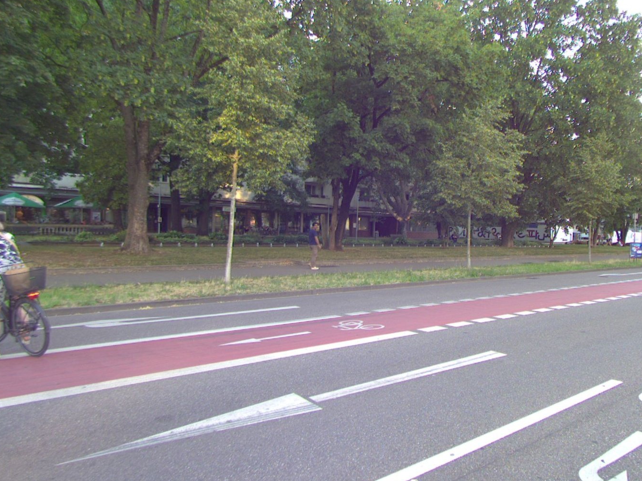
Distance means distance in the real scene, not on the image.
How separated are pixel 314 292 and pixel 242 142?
405 cm

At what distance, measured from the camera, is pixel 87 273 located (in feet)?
47.3

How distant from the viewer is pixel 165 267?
16059mm

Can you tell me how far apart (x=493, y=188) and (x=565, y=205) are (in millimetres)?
15164

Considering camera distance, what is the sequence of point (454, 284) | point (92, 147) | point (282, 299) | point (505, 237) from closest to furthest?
point (282, 299), point (454, 284), point (92, 147), point (505, 237)

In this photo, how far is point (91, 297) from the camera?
10.0 m

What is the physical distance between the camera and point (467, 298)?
11.2 meters

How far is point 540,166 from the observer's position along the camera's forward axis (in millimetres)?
26282

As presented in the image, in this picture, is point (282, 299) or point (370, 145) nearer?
point (282, 299)

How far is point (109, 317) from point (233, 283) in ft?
13.1

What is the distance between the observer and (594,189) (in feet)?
79.9

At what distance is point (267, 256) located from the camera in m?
19.7

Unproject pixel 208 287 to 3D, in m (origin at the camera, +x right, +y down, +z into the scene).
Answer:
(-2.77, 1.12, 12.17)

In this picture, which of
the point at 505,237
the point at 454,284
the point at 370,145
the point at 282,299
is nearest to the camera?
the point at 282,299

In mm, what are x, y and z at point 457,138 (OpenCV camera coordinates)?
(6456, -4623, 21929)

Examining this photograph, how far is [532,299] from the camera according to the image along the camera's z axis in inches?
429

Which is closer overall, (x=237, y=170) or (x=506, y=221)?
(x=237, y=170)

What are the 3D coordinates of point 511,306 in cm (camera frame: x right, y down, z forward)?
(405, 136, 977)

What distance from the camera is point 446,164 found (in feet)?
57.4

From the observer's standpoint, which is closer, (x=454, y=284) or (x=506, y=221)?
(x=454, y=284)

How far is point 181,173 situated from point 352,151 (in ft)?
22.7

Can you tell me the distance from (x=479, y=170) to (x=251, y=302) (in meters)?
12.5

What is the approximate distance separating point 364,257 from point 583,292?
413 inches
